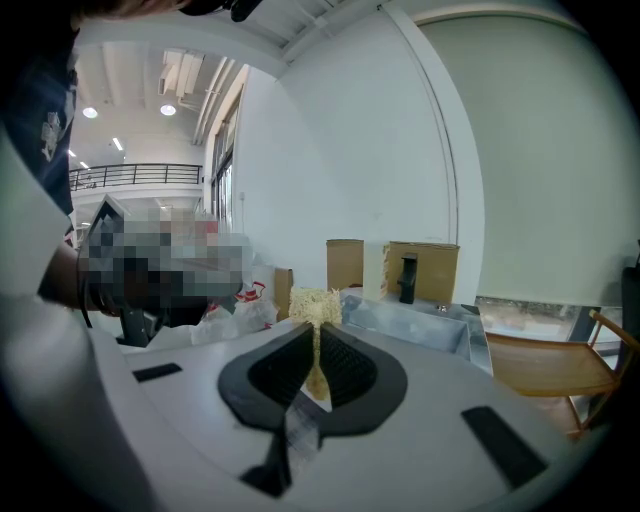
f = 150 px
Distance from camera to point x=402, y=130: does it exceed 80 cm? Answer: Nope
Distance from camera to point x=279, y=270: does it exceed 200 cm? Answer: Nope
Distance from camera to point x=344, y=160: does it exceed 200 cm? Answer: Nope
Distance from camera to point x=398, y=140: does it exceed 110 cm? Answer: Nope
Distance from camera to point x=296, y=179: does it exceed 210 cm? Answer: Nope
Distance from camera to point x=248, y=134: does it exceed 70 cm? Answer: Yep
